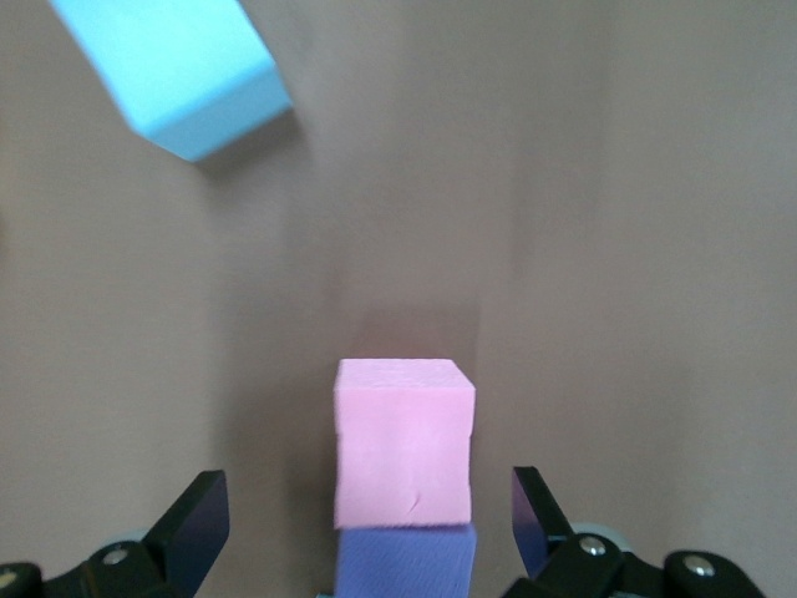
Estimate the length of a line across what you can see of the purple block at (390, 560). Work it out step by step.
Actual span ≈ 5.9 cm
Opposite edges: (338, 560), (472, 560)
Apparent span = 472 - 338 = 134 px
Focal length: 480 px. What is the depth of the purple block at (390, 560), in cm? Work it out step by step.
Distance from the camera = focal length × actual span / apparent span = 480 × 5.9 / 134 = 21.1 cm
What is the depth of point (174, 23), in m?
0.184
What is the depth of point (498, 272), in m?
0.264
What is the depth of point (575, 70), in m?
0.254
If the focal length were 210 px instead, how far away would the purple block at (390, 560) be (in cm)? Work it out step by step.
Distance from the camera = focal length × actual span / apparent span = 210 × 5.9 / 134 = 9.2 cm
